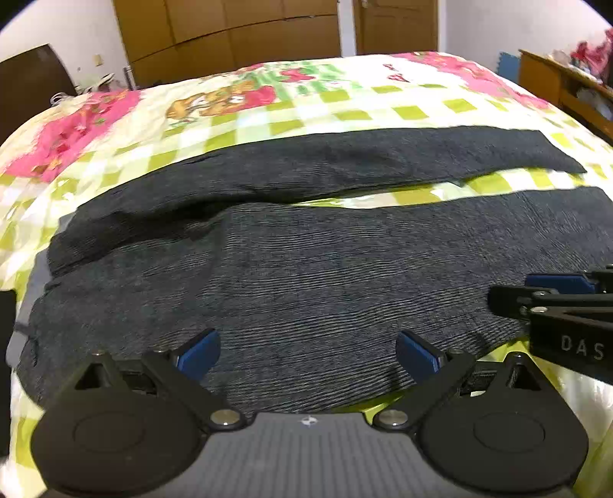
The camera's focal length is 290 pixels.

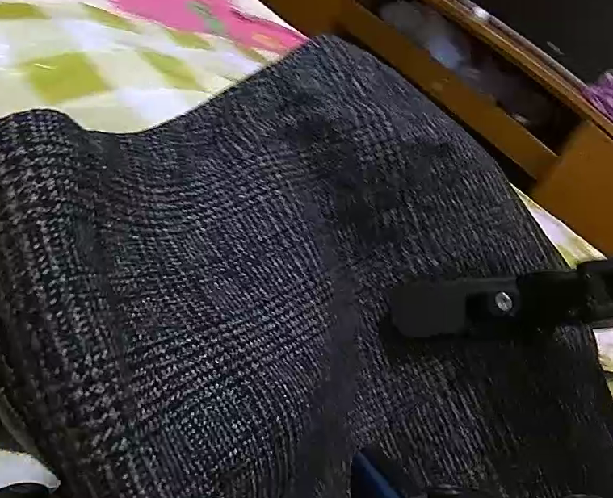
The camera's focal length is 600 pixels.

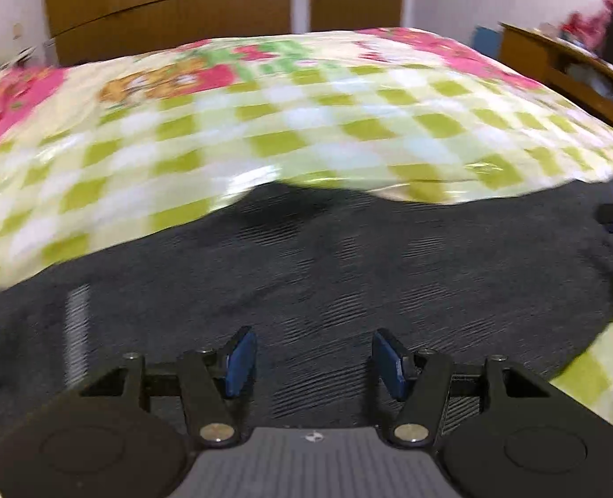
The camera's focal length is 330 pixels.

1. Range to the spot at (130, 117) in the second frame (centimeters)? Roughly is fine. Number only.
40
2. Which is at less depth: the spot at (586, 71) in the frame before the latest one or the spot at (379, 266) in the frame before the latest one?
spot at (379, 266) in the frame before the latest one
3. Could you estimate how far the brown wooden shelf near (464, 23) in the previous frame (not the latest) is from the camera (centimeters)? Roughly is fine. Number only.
122
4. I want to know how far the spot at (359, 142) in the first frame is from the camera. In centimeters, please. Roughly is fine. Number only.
32
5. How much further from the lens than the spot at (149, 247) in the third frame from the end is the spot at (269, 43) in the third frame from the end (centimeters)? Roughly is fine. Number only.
137
